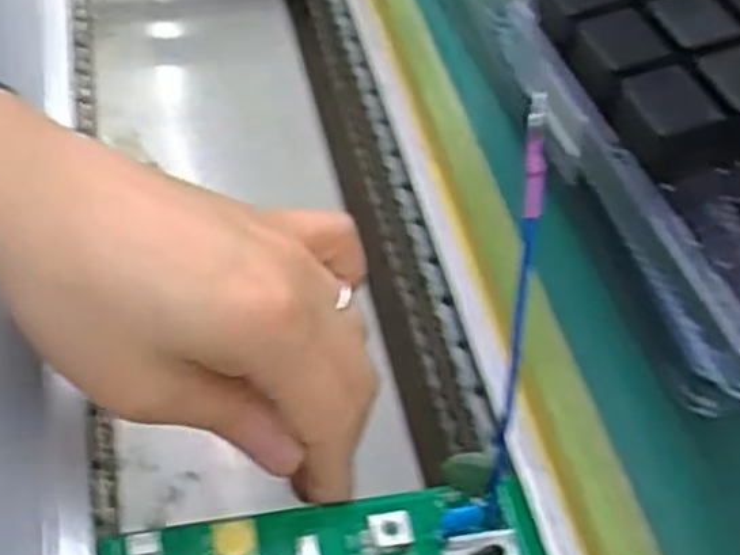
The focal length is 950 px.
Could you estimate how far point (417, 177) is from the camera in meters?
0.36

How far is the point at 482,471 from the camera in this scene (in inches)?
10.59

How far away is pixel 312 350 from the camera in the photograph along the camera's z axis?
0.803 ft

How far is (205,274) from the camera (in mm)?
233

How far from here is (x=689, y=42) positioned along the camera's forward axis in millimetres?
313

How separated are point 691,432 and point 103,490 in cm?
18.2

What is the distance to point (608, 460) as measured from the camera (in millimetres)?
285

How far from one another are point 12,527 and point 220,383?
73mm

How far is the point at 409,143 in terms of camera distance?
37.8cm

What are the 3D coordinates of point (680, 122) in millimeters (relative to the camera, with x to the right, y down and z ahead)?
(92, -46, 291)

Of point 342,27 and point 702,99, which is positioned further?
point 342,27

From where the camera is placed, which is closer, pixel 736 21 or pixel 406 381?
pixel 736 21

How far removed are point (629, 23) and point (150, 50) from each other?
39.6 cm

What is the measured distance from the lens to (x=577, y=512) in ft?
0.91

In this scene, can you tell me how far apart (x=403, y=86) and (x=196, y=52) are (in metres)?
0.28

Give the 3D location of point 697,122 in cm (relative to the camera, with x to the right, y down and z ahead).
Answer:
(9.7, -4.6, 29.1)

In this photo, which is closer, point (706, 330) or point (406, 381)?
point (706, 330)

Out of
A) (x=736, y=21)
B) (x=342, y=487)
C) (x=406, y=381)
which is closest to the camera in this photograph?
(x=342, y=487)

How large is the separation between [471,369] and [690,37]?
12.8 centimetres

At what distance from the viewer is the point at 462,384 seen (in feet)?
1.04

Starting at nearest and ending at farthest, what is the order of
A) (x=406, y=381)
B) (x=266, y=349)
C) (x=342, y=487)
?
(x=266, y=349)
(x=342, y=487)
(x=406, y=381)

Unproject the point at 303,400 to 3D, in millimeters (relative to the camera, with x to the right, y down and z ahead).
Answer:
(-18, 32, 249)

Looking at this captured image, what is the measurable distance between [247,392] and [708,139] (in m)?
0.16
